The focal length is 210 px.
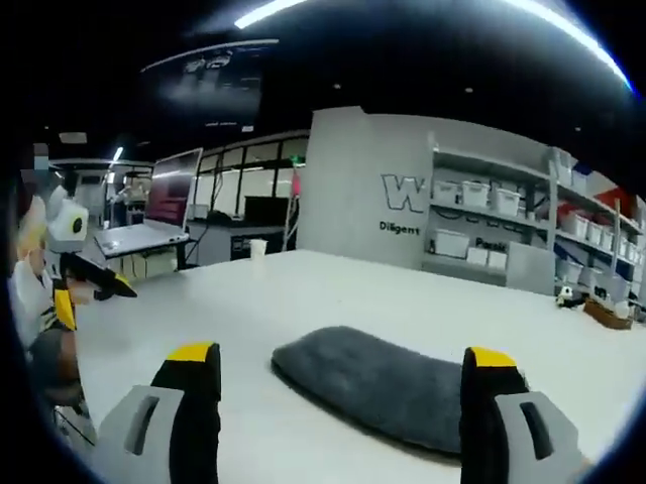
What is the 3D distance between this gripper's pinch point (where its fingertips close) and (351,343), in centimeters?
20.6

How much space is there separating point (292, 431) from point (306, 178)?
3.097m

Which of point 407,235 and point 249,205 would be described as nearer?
point 407,235

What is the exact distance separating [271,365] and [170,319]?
0.761ft

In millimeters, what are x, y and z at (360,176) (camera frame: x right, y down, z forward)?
(353, -994, 2734)

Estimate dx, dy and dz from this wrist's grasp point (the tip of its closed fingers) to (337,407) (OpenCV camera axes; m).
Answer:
(-0.008, 0.126, 0.071)

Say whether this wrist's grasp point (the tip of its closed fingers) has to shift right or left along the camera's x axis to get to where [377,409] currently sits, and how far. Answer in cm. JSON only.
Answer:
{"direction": "right", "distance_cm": 3.5}

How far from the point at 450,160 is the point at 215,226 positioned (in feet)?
8.847

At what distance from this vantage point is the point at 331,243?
9.782 feet

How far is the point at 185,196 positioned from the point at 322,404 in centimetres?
57.2

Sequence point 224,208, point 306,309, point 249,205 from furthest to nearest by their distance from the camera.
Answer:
1. point 224,208
2. point 249,205
3. point 306,309

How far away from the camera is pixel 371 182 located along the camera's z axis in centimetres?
269.7

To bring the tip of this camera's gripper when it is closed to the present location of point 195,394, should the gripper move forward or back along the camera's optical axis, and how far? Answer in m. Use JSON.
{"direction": "back", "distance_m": 0.069}

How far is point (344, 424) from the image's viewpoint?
18.0cm

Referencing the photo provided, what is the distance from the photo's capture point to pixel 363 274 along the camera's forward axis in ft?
2.813

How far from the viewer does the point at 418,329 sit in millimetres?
430

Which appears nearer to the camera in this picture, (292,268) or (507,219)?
(292,268)

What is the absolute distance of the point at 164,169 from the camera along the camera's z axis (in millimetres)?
504

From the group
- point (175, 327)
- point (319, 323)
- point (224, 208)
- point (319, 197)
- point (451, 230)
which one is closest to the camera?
point (175, 327)

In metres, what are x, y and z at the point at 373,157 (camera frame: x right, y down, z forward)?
(0.529, -1.253, 2.647)

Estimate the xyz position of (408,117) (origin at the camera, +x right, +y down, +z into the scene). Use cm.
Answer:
(101.9, -184.9, 240.9)

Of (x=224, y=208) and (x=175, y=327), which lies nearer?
(x=175, y=327)

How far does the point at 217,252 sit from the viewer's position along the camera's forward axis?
6.883 feet

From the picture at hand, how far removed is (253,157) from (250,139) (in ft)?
1.432

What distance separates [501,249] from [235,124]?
295.2 centimetres

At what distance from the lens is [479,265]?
6.089 feet

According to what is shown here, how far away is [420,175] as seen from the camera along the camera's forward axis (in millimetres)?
2473
